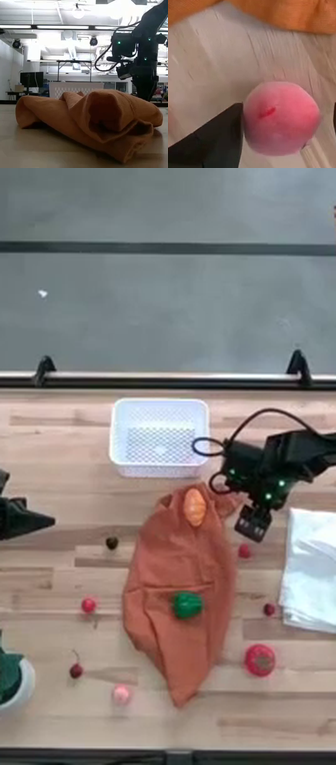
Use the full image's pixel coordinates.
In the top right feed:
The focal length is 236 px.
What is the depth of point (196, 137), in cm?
7.2
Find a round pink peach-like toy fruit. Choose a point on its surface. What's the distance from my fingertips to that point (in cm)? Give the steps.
Where the fingertips would meet: pixel (292, 112), depth: about 10.9 cm
Round pink peach-like toy fruit: pixel (280, 119), depth: about 9.1 cm
Ahead = object depth - fingertip depth = 9.1 - 10.9 = -1.8 cm
Right of the fingertips: about -0.6 cm
Down from the fingertips: about 0.0 cm
Distance = sqrt(ahead^2 + right^2 + down^2) = sqrt((-1.8)^2 + (-0.6)^2 + 0.0^2) = 1.9 cm
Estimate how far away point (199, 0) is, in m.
0.104
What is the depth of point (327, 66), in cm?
11.1
